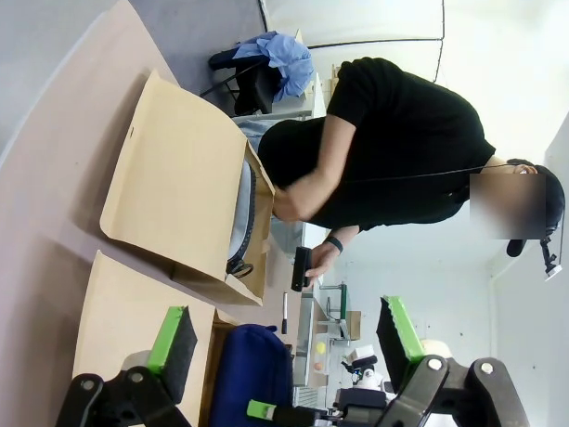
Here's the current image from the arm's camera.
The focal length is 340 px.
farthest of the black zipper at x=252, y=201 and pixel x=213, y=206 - the black zipper at x=252, y=201
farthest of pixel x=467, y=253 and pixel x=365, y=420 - pixel x=467, y=253
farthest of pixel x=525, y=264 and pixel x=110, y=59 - pixel x=525, y=264
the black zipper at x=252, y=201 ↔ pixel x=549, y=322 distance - 3.6 m
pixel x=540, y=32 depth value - 2.3 m
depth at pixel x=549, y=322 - 2.6 m
